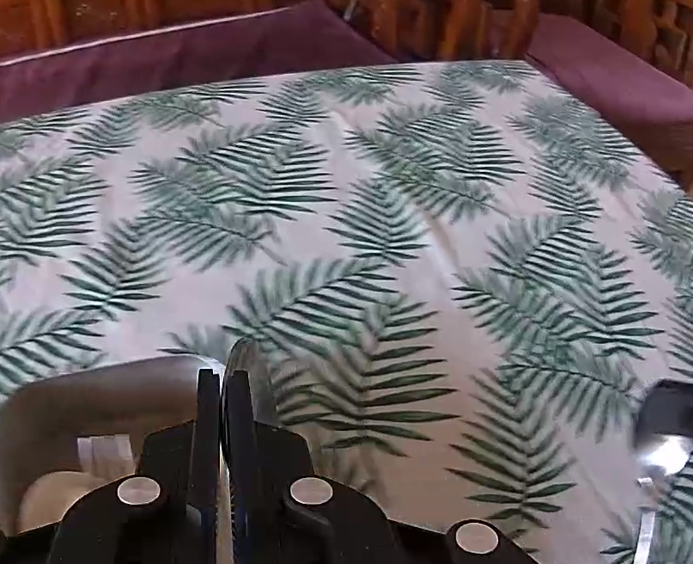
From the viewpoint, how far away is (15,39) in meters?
0.906

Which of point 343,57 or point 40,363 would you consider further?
point 343,57

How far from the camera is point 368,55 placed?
93.3 centimetres

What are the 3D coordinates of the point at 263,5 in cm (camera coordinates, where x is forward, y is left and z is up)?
(108.6, 16.6, 63.3)

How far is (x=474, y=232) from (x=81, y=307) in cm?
30.3

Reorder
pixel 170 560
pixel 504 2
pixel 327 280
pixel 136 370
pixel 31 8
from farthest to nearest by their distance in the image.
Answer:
1. pixel 31 8
2. pixel 504 2
3. pixel 327 280
4. pixel 136 370
5. pixel 170 560

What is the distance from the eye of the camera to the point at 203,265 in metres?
0.365

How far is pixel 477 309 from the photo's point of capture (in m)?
0.361

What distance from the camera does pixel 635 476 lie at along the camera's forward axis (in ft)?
0.912

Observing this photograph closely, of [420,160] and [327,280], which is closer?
[327,280]

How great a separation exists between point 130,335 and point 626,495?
32.7 cm

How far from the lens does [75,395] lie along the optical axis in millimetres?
235

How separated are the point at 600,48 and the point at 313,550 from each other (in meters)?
1.369

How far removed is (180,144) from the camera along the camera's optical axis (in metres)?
0.474

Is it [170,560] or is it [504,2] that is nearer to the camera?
[170,560]

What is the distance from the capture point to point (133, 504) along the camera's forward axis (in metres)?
0.071

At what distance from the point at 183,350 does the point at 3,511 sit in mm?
152

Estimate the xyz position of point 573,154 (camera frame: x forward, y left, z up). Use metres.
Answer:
(0.533, -0.255, 0.133)

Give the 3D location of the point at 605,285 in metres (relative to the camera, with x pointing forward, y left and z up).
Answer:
(0.392, -0.212, -0.005)

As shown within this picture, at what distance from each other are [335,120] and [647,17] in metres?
1.153

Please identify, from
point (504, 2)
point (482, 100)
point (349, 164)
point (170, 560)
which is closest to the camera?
point (170, 560)

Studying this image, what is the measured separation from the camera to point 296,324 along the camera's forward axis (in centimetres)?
33.6

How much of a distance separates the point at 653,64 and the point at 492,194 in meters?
1.105
